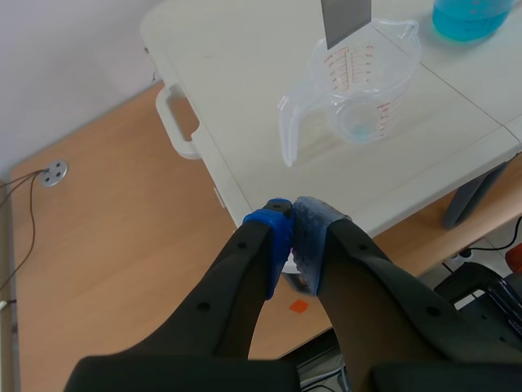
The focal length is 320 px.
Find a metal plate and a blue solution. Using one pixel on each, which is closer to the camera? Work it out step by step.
Metal plate: at (57, 171), depth ≈ 74.8 cm
Blue solution: at (461, 20), depth ≈ 34.0 cm
Comparison: 34.0 < 74.8
Closer to the camera: blue solution
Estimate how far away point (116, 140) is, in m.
0.747
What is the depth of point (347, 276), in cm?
8.9
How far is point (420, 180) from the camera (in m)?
0.304
